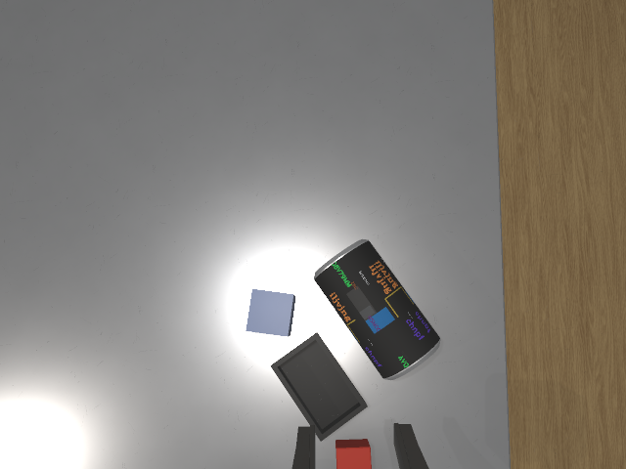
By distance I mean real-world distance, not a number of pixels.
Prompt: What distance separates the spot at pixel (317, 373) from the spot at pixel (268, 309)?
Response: 3 inches

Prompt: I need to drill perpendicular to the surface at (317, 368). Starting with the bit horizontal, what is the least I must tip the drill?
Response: 90 deg

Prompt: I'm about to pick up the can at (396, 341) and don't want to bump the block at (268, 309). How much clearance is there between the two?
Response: 1 inch

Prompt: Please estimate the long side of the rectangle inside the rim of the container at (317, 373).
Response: 3 inches

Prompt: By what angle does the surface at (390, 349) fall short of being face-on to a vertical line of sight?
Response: 25 deg

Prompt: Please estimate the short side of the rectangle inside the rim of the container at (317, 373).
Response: 2 inches

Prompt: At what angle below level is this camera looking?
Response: 80 deg

